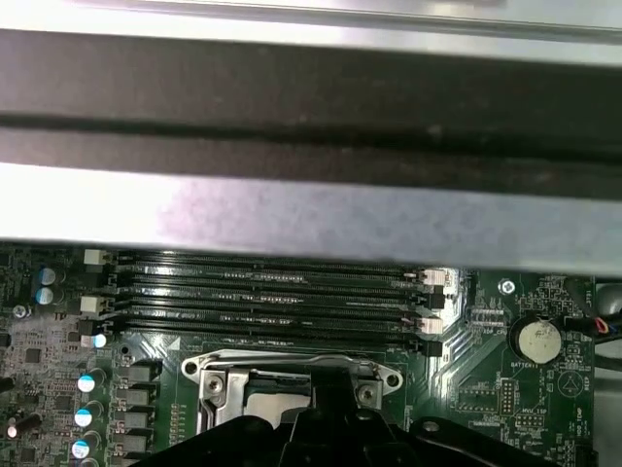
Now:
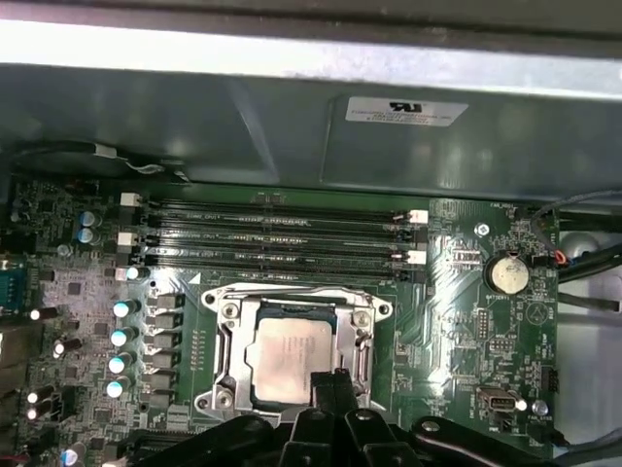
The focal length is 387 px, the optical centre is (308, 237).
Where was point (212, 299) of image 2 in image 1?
[193, 368]
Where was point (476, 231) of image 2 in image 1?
[500, 288]
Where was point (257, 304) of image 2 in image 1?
[245, 376]
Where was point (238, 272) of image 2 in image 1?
[224, 337]
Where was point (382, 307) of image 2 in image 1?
[390, 378]
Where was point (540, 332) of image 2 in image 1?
[575, 405]
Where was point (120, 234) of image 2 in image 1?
[84, 299]
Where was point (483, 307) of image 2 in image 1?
[508, 377]
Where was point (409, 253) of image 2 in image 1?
[424, 320]
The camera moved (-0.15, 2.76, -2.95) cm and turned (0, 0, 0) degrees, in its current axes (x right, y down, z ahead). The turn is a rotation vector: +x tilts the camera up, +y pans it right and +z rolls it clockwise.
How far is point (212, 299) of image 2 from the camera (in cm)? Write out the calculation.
Same point in image 1: (193, 368)
Lens distortion: small
With the camera's turn undone = (193, 368) rotated by (0, 0, 0) degrees = (193, 368)
Disparity in y = 368 - 299 = 69 px
Pixels from centre = 368 - 237 = 131 px
Depth = (focal length * move down - pixels from centre * move ahead) / disparity = (387 * 2.76 - 131 * (-2.95)) / 69 = (1068.12 - (-386.45)) / 69 = 1454.57 / 69 = 21.1 cm
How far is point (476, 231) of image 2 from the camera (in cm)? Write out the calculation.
Same point in image 1: (500, 288)
Lens distortion: small
With the camera's turn undone = (500, 288) rotated by (0, 0, 0) degrees = (500, 288)
Disparity in y = 288 - 231 = 57 px
Pixels from centre = 288 - 237 = 51 px
Depth = (focal length * move down - pixels from centre * move ahead) / disparity = (387 * 2.76 - 51 * (-2.95)) / 57 = (1068.12 - (-150.45)) / 57 = 1218.57 / 57 = 21.4 cm
